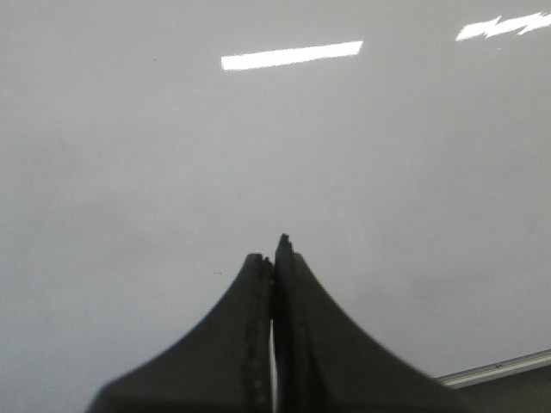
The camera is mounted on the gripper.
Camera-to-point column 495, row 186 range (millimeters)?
Roughly 393 mm.
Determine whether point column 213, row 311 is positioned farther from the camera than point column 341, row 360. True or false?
True.
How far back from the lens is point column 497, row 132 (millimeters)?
Roughly 382 mm.
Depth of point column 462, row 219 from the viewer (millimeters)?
Roughly 395 mm.
